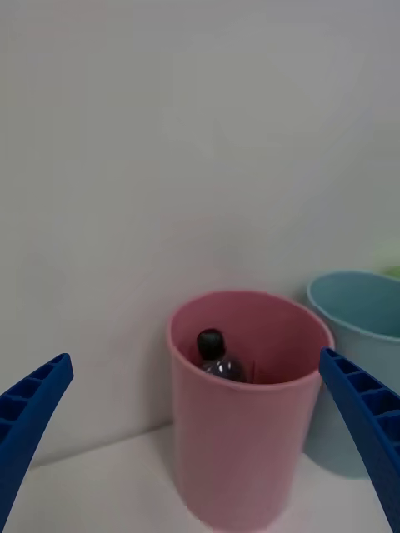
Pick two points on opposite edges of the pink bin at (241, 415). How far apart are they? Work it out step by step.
True size ≈ 26.5 cm
Edge pixels: (196, 517), (262, 292)
Size in the image = √((262 − 196)² + (517 − 292)²) = 234 px
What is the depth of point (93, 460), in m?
0.42
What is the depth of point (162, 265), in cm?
37.5
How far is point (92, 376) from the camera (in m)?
0.40
